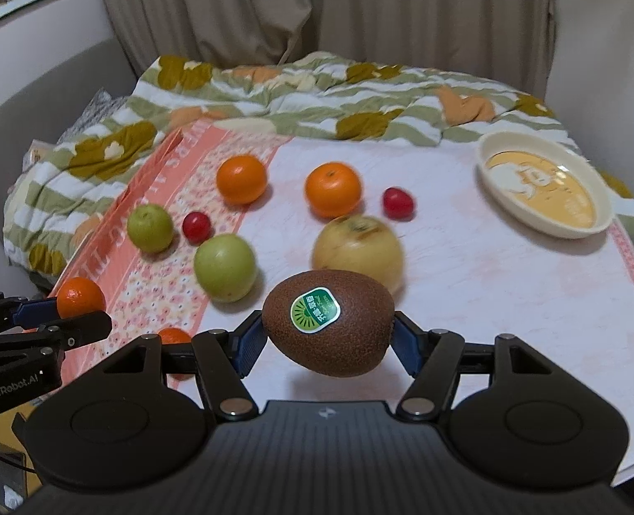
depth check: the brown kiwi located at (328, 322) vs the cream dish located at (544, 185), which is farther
the cream dish

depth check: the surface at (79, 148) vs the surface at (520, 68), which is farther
the surface at (520, 68)

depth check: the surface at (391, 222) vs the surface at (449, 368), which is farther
the surface at (391, 222)

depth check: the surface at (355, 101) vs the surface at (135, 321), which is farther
the surface at (355, 101)

